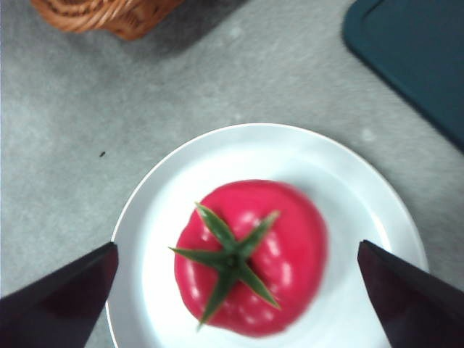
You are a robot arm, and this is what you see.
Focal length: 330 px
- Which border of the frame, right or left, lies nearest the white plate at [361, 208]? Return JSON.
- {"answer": "right"}
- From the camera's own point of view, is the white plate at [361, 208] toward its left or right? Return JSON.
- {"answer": "right"}
